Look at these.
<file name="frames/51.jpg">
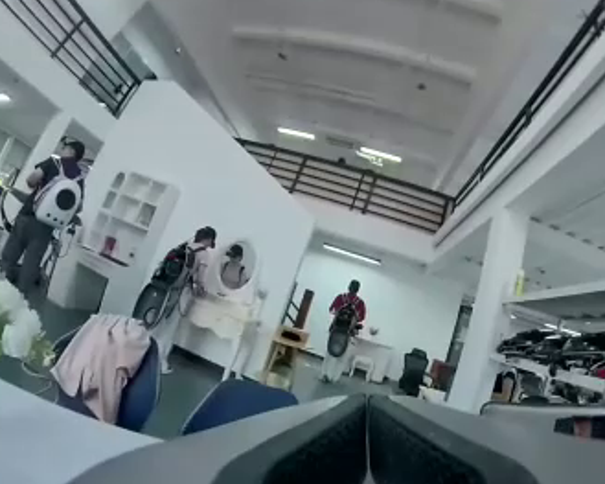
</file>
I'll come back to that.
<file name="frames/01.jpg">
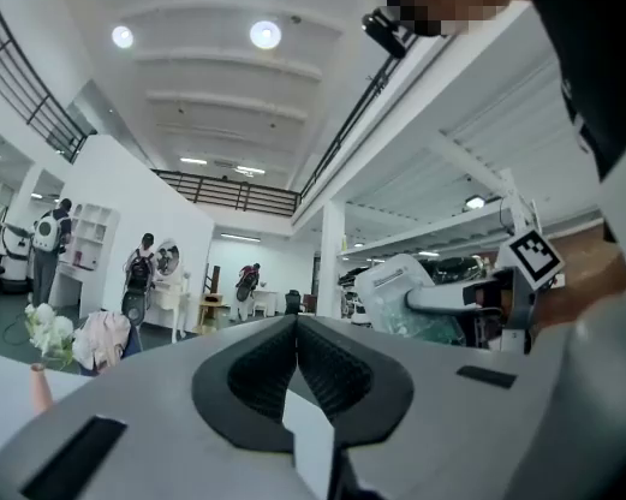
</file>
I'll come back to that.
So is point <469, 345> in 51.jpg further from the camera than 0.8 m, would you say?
Yes.
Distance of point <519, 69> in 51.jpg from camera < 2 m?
No.
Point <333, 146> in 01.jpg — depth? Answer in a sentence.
The range from the camera to point <333, 146> in 01.jpg is 3.16 m.
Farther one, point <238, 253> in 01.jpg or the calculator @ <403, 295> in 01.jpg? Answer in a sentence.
Seen from the camera, of point <238, 253> in 01.jpg and the calculator @ <403, 295> in 01.jpg the further one is point <238, 253> in 01.jpg.
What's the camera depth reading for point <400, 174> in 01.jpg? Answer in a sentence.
By my estimate, point <400, 174> in 01.jpg is 2.27 m from the camera.
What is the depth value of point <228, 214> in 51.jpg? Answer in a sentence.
Relative to the camera, point <228, 214> in 51.jpg sits at a depth of 3.41 m.
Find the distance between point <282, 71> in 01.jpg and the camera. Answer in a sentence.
Along the camera's viewing axis, point <282, 71> in 01.jpg is 3.32 m out.
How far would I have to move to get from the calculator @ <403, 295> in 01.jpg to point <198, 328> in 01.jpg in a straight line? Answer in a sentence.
The distance separating the calculator @ <403, 295> in 01.jpg and point <198, 328> in 01.jpg is roughly 3.11 m.
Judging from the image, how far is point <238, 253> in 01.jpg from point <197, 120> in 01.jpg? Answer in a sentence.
A straight line from point <238, 253> in 01.jpg to point <197, 120> in 01.jpg would be 4.64 m long.
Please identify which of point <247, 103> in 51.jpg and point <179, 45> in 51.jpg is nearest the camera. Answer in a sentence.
The nearer to the camera, of point <247, 103> in 51.jpg and point <179, 45> in 51.jpg, is point <179, 45> in 51.jpg.
